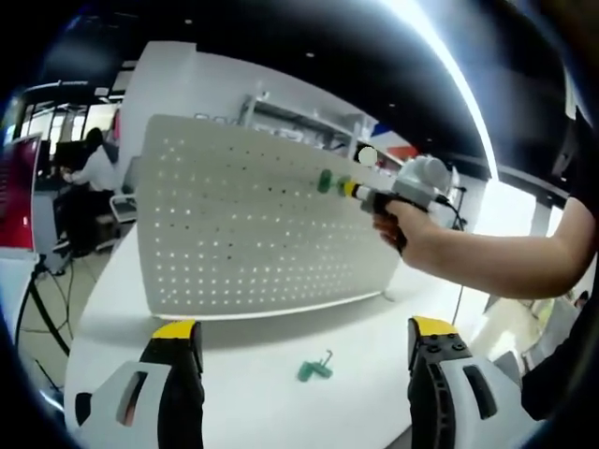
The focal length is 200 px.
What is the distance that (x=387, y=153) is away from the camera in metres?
3.032

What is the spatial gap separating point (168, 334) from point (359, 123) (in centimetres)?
323.1

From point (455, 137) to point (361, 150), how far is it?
2.321 m

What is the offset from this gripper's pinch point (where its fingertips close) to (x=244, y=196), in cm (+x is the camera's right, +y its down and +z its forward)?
(-9.0, -10.2, 18.4)

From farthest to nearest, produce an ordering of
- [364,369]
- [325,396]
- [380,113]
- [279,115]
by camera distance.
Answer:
[380,113]
[279,115]
[364,369]
[325,396]

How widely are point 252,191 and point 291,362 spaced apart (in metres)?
0.317

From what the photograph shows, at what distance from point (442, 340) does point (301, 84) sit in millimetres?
3366

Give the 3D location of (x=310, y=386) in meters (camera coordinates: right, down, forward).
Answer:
(0.013, 0.272, 0.264)

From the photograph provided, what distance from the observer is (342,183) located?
390 mm

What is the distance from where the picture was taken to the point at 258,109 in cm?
215.0

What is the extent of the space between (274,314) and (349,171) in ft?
1.179

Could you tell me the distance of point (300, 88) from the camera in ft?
8.339

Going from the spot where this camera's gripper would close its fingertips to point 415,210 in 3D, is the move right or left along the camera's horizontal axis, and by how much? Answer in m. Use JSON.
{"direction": "right", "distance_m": 0.154}

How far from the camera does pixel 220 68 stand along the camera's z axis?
6.174ft

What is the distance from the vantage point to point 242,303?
1.255 ft

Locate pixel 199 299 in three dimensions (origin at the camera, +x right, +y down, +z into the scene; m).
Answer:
(-0.199, 0.137, 0.332)

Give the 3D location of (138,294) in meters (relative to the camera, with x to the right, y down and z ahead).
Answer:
(-0.384, 0.152, 0.328)

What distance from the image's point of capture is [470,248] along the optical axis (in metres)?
0.165

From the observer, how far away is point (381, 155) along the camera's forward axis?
318.8 centimetres

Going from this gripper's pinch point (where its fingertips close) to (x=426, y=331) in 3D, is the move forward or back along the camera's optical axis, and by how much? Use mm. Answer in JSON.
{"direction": "back", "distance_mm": 42}

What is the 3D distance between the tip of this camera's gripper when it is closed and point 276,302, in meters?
0.326

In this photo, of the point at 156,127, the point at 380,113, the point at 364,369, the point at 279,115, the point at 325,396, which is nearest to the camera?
the point at 156,127

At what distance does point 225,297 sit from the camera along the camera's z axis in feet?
1.173

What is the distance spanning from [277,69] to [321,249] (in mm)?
3049

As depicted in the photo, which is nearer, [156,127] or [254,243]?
[156,127]

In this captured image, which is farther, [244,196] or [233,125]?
[244,196]
